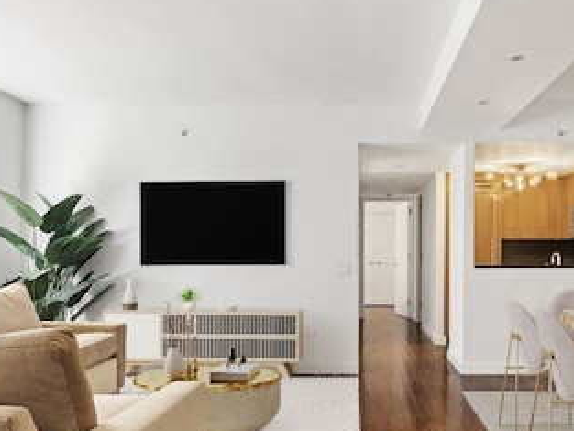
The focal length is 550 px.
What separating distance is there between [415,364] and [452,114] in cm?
256

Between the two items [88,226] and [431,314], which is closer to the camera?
[88,226]

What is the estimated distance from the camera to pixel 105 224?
5733 mm

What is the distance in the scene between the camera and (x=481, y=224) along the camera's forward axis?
26.0 feet

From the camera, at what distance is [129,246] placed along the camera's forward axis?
569cm

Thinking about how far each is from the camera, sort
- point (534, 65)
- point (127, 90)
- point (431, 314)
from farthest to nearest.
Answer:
point (431, 314) → point (127, 90) → point (534, 65)

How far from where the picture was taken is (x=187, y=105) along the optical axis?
5.69 m

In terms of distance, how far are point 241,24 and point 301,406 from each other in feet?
8.74

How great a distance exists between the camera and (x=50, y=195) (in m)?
5.85

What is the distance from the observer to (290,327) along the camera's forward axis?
5.06 metres

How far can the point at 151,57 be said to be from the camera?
14.5 feet

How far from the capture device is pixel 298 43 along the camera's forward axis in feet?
12.9

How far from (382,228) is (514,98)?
738cm

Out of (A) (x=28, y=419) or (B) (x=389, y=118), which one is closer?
(A) (x=28, y=419)

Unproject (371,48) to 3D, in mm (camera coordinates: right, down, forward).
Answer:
(612, -1159, 3963)

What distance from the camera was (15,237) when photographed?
523cm

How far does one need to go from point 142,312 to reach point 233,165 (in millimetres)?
1629

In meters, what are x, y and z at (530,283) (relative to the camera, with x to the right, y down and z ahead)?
(2.34, 0.65, 5.03)

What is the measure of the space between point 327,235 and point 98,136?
2.45 meters

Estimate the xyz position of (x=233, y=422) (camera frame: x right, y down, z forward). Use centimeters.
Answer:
(-30, 122, 321)

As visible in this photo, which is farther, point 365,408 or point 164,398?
point 365,408

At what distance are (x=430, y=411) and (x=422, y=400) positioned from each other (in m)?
0.31

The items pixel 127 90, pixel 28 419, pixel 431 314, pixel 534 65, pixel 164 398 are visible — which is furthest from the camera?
pixel 431 314
